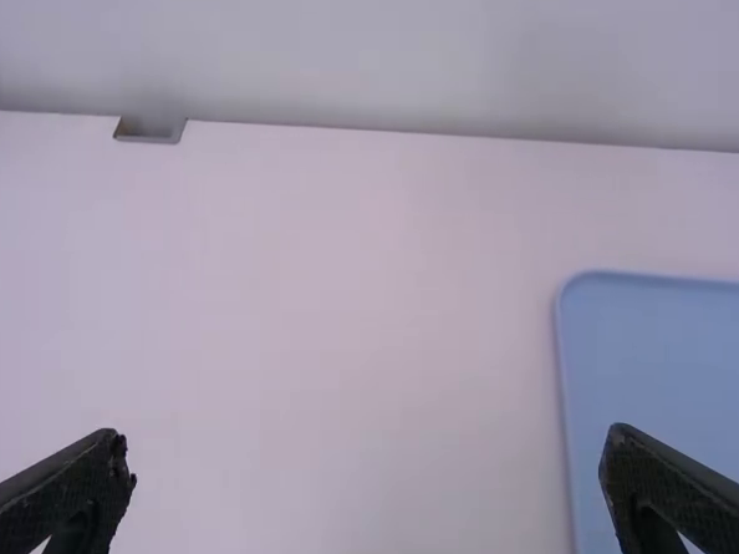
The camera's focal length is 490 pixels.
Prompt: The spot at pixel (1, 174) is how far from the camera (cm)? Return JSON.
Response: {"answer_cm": 42.3}

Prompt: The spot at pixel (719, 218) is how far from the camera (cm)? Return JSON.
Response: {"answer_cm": 40.2}

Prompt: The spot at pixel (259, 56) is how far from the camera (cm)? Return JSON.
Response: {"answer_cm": 41.8}

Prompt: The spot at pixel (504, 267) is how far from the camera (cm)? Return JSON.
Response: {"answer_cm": 37.9}

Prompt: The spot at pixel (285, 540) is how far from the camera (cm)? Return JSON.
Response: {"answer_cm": 28.9}

